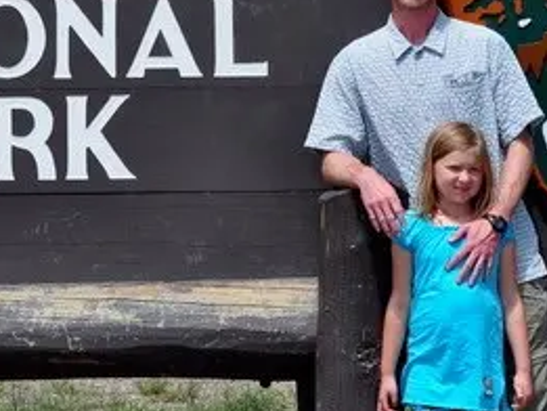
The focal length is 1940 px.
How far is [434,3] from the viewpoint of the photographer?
5361 millimetres

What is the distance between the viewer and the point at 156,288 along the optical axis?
564 centimetres

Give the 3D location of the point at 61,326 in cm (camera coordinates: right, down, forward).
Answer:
(-61, 35, 558)

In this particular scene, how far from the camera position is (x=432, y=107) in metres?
5.27

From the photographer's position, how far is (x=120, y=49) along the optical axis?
559 cm

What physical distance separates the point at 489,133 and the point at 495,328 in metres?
0.52

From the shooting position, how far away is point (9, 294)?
5593 millimetres

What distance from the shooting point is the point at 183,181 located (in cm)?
565

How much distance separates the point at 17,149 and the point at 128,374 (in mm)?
734

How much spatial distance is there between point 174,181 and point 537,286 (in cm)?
107

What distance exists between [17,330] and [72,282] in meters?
0.22

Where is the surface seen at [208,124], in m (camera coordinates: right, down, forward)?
(-0.19, -0.23, 5.63)

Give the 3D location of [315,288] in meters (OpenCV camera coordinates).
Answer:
(0.12, 0.24, 5.65)

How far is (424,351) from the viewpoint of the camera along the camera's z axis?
525cm

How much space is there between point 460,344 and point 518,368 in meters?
0.24

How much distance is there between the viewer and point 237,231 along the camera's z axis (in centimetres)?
567

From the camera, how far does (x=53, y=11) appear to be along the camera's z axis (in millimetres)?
5556

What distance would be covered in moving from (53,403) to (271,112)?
3.83 metres
